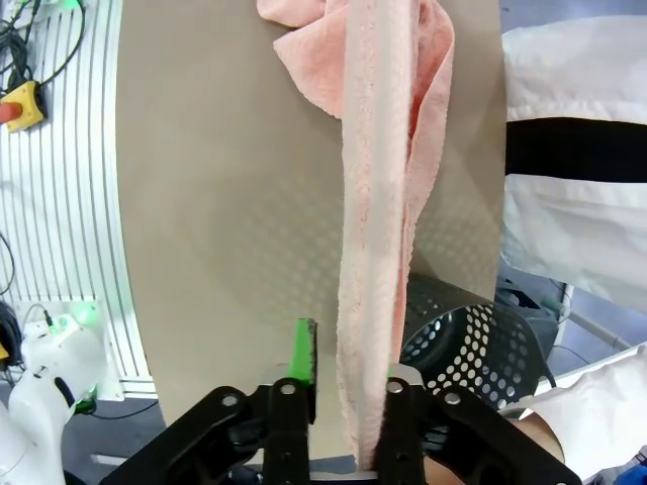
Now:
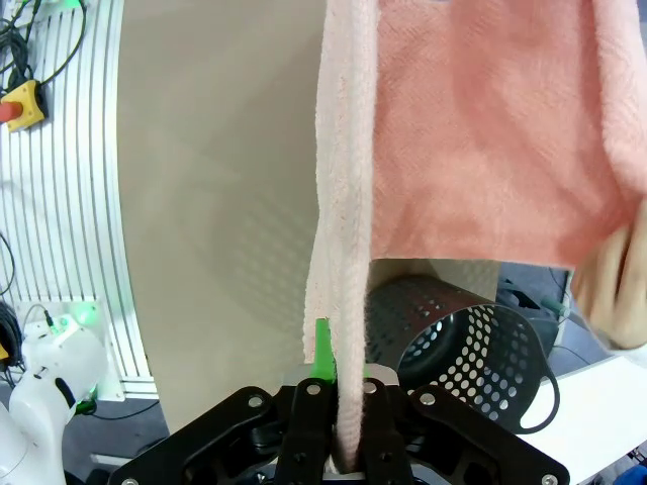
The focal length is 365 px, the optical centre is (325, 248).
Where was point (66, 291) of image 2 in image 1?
[65, 291]
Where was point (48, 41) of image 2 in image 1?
[47, 42]
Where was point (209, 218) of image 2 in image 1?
[208, 218]
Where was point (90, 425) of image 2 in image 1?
[90, 425]
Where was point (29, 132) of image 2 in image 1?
[29, 133]
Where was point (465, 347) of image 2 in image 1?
[463, 346]
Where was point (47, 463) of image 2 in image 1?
[46, 462]
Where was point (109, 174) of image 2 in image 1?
[108, 174]
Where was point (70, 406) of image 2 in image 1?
[69, 406]
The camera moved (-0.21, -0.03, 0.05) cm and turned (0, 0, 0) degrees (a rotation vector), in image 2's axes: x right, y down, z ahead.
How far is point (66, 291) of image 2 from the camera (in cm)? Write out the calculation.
Same point in image 1: (65, 291)
Lens distortion: too large to triangulate
Depth ≈ 60.7 cm
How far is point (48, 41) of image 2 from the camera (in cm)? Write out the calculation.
Same point in image 1: (47, 42)
Lens distortion: too large to triangulate
Depth ≈ 48.2 cm
